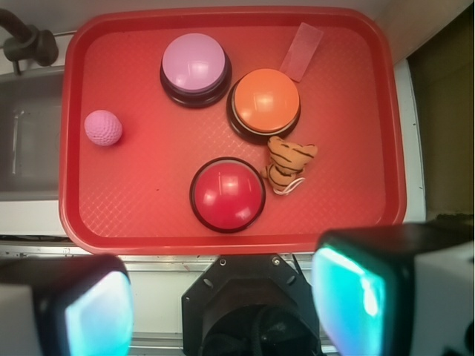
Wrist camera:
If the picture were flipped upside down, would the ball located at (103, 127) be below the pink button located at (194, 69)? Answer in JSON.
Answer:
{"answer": "no"}
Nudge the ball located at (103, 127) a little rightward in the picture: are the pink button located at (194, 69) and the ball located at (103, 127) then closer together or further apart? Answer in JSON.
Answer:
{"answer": "closer together"}
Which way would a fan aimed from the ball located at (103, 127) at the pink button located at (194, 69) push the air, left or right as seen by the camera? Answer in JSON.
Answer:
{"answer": "right"}
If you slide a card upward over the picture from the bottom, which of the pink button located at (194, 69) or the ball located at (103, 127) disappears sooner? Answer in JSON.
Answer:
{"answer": "the ball"}
